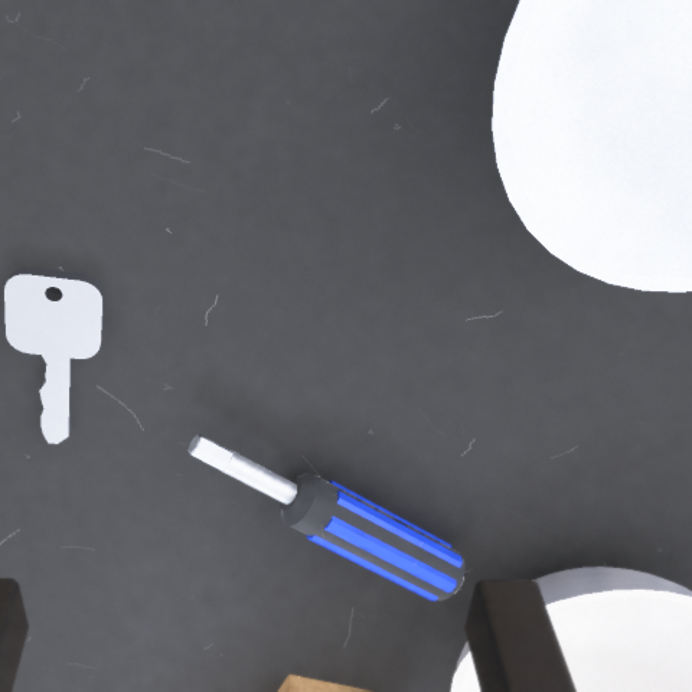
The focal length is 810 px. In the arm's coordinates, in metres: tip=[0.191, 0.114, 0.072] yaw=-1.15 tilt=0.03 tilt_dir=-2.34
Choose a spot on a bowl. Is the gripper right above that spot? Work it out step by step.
Bowl: at (681, 134)
Where the gripper would land: (243, 210)
Gap right in the image: about 0.088 m
Gap up in the image: about 0.019 m
Image right, in the arm's axes = (cos(yaw), sin(yaw)) = (cos(-1.15), sin(-1.15)) = (0.408, -0.913)
Image up, in the arm's axes = (-sin(yaw), cos(yaw)) = (0.913, 0.408)
Move = gap right * image right + gap up * image up = 0.088 * (0.408, -0.913) + 0.019 * (0.913, 0.408) = (0.053, -0.073) m
Goal = tip + move = (0.191, 0.114) + (0.053, -0.073) = (0.244, 0.041) m
Distance to move = sqrt(0.053^2 + (-0.073)^2) = 0.090 m
Lined up (within 0.02 m)? 0.090 >= 0.02, so no
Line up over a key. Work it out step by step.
Key: at (54, 332)
Where the gripper would land: (243, 210)
Gap right in the image: about -0.045 m
Gap up in the image: about -0.030 m
Image right, in the arm's axes = (cos(yaw), sin(yaw)) = (cos(-1.15), sin(-1.15)) = (0.408, -0.913)
Image up, in the arm's axes = (-sin(yaw), cos(yaw)) = (0.913, 0.408)
Move = gap right * image right + gap up * image up = -0.045 * (0.408, -0.913) + (-0.030) * (0.913, 0.408) = (-0.046, 0.029) m
Goal = tip + move = (0.191, 0.114) + (-0.046, 0.029) = (0.145, 0.143) m
Distance to move = sqrt((-0.046)^2 + 0.029^2) = 0.054 m
Lined up before moving (within 0.02 m)? 0.054 >= 0.02, so no
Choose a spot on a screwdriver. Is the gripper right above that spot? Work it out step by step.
Screwdriver: at (349, 525)
Where the gripper would land: (243, 210)
Gap right in the image: about 0.028 m
Gap up in the image: about -0.085 m
Image right, in the arm's axes = (cos(yaw), sin(yaw)) = (cos(-1.15), sin(-1.15)) = (0.408, -0.913)
Image up, in the arm's axes = (-sin(yaw), cos(yaw)) = (0.913, 0.408)
Move = gap right * image right + gap up * image up = 0.028 * (0.408, -0.913) + (-0.085) * (0.913, 0.408) = (-0.066, -0.060) m
Goal = tip + move = (0.191, 0.114) + (-0.066, -0.060) = (0.125, 0.054) m
Distance to move = sqrt((-0.066)^2 + (-0.060)^2) = 0.089 m
Lined up (within 0.02 m)? 0.089 >= 0.02, so no
